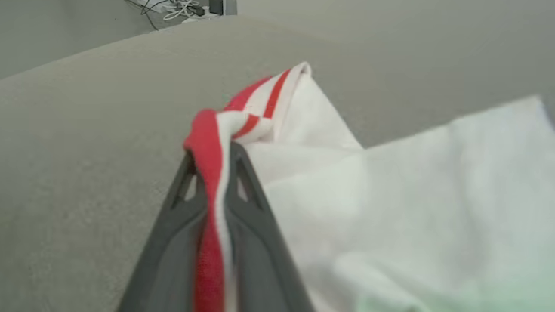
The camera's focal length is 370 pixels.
What's the distance to point (246, 28) from the camera position? [inches] Roughly is fine. Answer: I'd say 20 in.
Who is nearer to the camera, point (208, 66) or point (13, 252)? Answer: The closer one is point (13, 252).
what depth is point (22, 106) at
[inches] Roughly is fine. Answer: I'd estimate 12 in.
What depth does the camera see point (99, 103) at? [inches] Roughly is fine. Answer: I'd say 13 in.
From where this photo was taken, how far away is point (98, 150)? [inches] Roughly is fine. Answer: Approximately 11 in.
